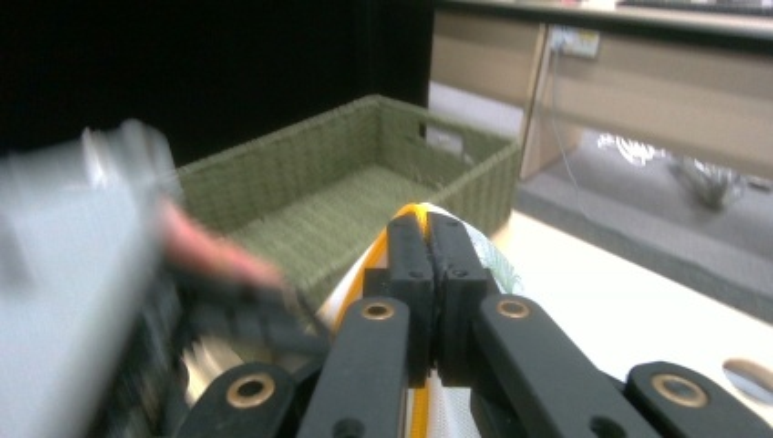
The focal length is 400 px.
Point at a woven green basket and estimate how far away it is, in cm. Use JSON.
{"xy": [301, 192], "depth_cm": 58.2}
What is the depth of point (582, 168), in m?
1.980
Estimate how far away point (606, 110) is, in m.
1.486
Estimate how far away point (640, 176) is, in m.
1.919
